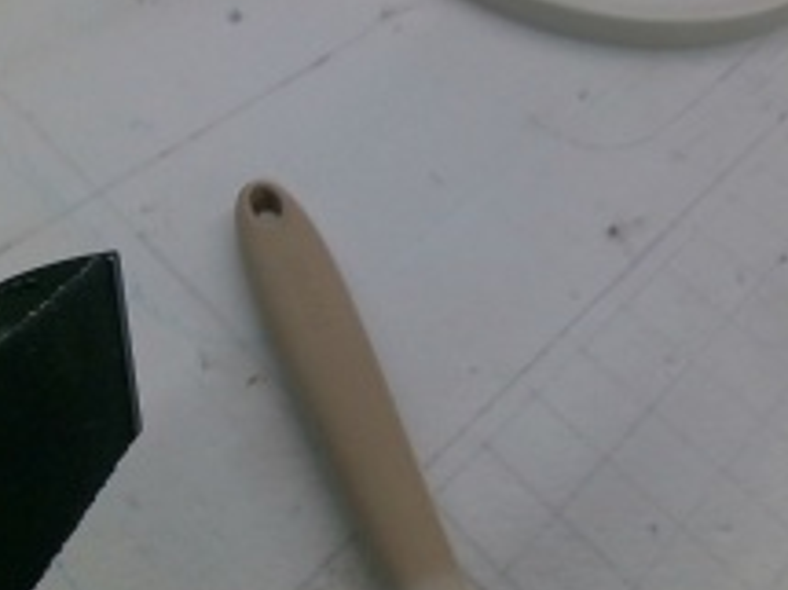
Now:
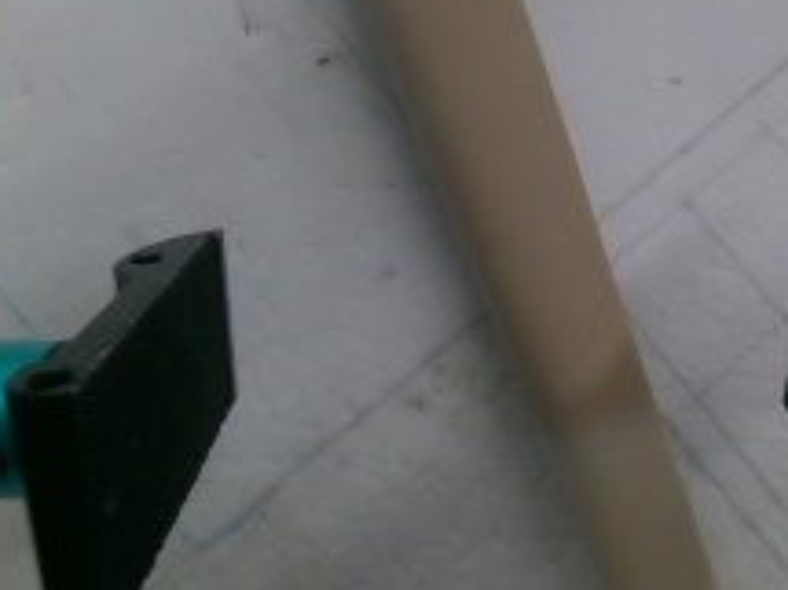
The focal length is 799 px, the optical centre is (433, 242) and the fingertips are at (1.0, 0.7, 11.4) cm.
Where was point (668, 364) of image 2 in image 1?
[481, 552]
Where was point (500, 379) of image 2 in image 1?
[370, 572]
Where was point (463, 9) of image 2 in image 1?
[333, 342]
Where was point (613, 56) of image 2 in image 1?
[433, 359]
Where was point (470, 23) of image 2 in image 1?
[338, 350]
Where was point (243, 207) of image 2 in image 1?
[202, 477]
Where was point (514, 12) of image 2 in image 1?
[365, 341]
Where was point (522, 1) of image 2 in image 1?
[369, 334]
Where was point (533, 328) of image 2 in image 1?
[385, 533]
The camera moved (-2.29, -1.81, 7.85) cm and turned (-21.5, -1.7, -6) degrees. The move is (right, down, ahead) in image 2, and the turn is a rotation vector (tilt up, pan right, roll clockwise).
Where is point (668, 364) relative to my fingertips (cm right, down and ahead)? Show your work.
Match in image 1: (481, 552)
Lens distortion: small
Corrected for the turn = (481, 552) rotated by (21.5, 1.7, 6) degrees = (486, 243)
Disparity in x = 486 - 668 = -182 px
Pixels from centre = 486 - 433 = 53 px
Depth = (focal length × move right - pixels from centre × move ahead) / disparity = (799 × (-2.29) - 53 × 7.85) / (-182) = (-1829.71 - 416.05) / (-182) = -2245.76 / (-182) = 12.3 cm
Right of the camera = (x - centre x) × depth / focal length = (668 - 433) × 12.3 / 799 = 3.6 cm
Down from the camera = (y - centre y) × depth / focal length = (364 - 242) × 12.3 / 799 = 1.9 cm
From the fingertips = (right, down, depth) - fingertips = (3.6, 1.9, 12.3) - (1.0, 0.7, 11.4) = (2.6, 1.2, 0.9) cm
Between the fingers? maybe
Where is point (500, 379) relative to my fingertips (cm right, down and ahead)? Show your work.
Match in image 1: (370, 572)
Lens distortion: small
Corrected for the turn = (370, 572) rotated by (21.5, 1.7, 6) degrees = (381, 249)
Disparity in y = 249 - 379 = -130 px
Pixels from centre = 249 - 242 = 7 px
Depth = (focal length × move down - pixels from centre × move ahead) / disparity = (799 × (-1.81) - 7 × 7.85) / (-130) = (-1446.19 - 54.95) / (-130) = -1501.14 / (-130) = 11.5 cm
Right of the camera = (x - centre x) × depth / focal length = (500 - 433) × 11.5 / 799 = 1.0 cm
Down from the camera = (y - centre y) × depth / focal length = (379 - 242) × 11.5 / 799 = 2.0 cm
From the fingertips = (right, down, depth) - fingertips = (1.0, 2.0, 11.5) - (1.0, 0.7, 11.4) = (0.0, 1.3, 0.1) cm
Between the fingers? maybe
